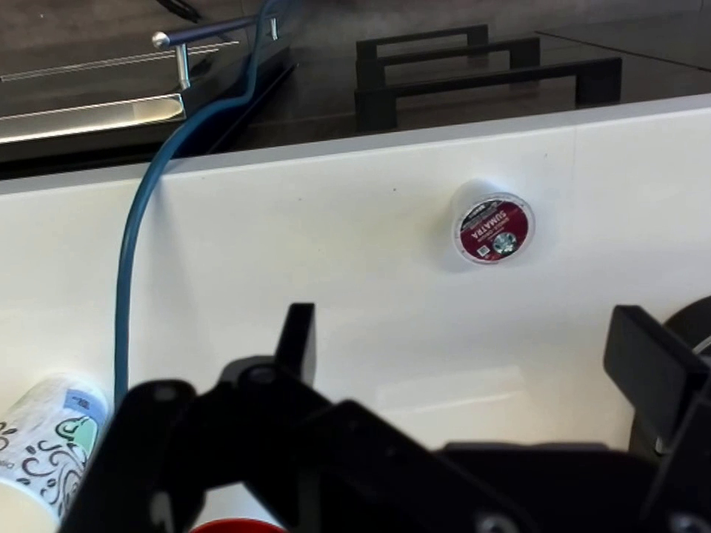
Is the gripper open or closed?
Wide open
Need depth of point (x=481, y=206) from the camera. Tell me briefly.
Maybe 320 mm.
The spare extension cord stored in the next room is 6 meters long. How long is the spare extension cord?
The spare extension cord is 6 meters long.
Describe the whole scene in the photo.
A black gripper is held over a white surface with a small red-lidded pod on it. A blue cable crosses the left side, near a patterned paper cup. Beyond the surface's edge there are black handles and a shiny metal bar.
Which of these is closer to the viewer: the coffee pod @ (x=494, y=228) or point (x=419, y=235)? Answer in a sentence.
The nearer one is the coffee pod @ (x=494, y=228).
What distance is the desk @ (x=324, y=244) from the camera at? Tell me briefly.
Estimated at 381 mm.
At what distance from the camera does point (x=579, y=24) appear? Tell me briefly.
Somewhere near 1072 mm.
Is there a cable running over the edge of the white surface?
Yes, a cable runs over the edge of the white surface.
